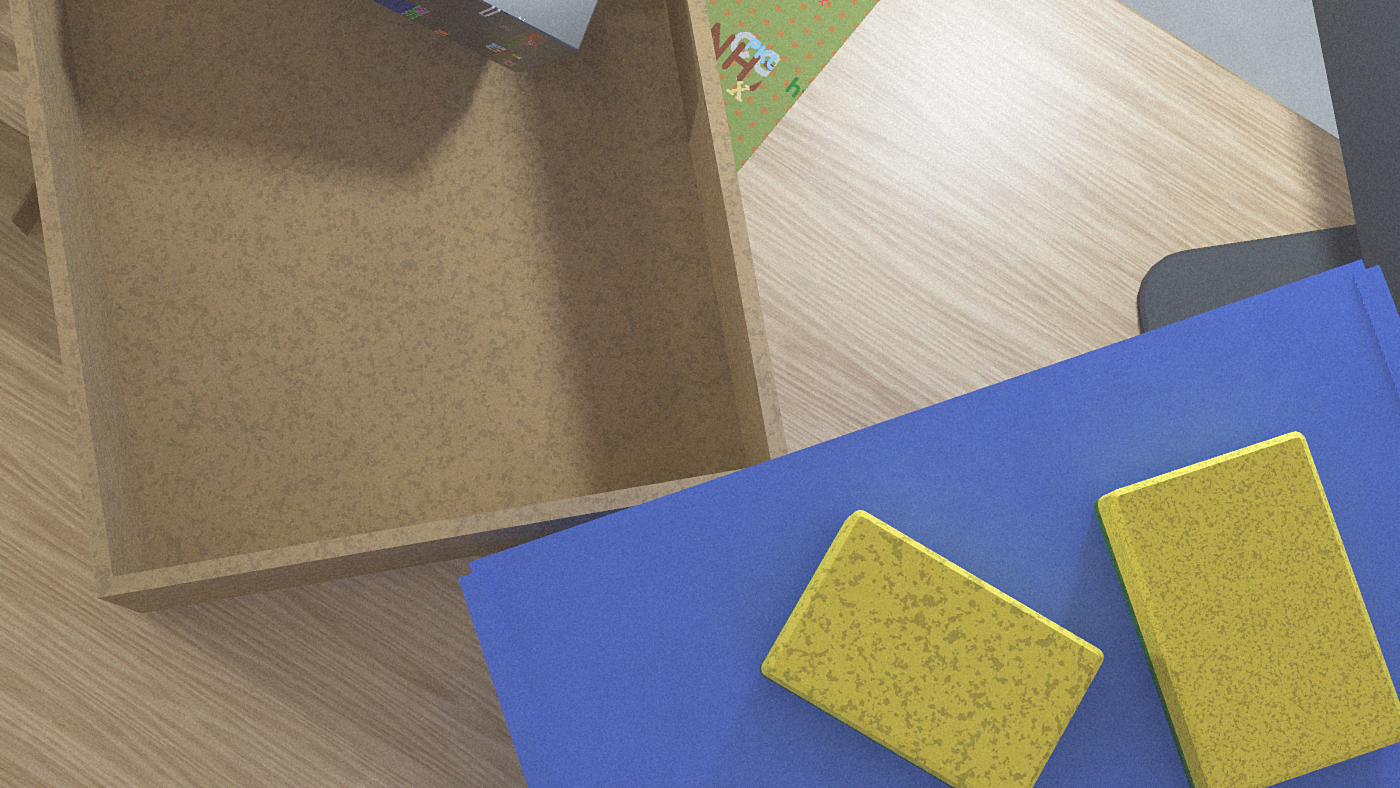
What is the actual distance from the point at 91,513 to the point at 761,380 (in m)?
0.29

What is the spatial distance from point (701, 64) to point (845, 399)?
195 mm

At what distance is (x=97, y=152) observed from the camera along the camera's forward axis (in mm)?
1256

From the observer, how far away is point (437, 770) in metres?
1.23

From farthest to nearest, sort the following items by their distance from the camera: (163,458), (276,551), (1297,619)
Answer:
(163,458), (276,551), (1297,619)

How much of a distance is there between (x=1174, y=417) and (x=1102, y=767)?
0.366 ft

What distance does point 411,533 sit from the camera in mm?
1122

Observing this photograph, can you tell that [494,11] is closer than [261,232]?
Yes

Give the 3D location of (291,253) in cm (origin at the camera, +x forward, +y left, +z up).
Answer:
(125.4, 19.5, 6.7)

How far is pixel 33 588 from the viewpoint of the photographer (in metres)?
1.23

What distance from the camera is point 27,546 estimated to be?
123.3 centimetres

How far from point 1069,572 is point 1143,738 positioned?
0.06 meters

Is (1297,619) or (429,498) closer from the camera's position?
(1297,619)

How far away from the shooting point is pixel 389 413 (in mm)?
1246

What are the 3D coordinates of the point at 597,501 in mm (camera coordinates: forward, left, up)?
(1129, 44, -46)

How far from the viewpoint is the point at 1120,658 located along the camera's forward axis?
81.4 cm

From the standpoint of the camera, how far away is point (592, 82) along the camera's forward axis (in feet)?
4.18

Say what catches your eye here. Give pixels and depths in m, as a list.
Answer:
- sponge [930,660]: 0.781 m
